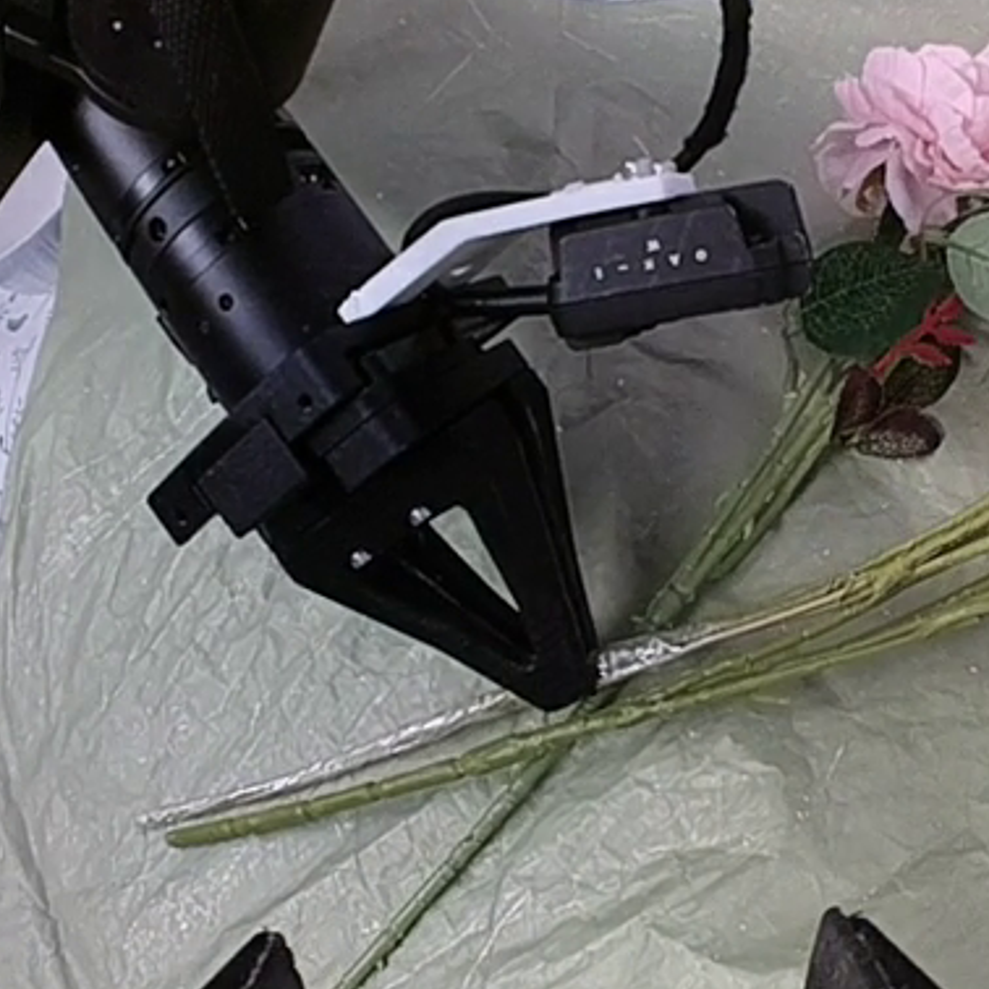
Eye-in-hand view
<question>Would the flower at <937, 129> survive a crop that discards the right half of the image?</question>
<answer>No</answer>
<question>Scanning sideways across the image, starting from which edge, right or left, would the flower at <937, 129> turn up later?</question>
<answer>Left</answer>
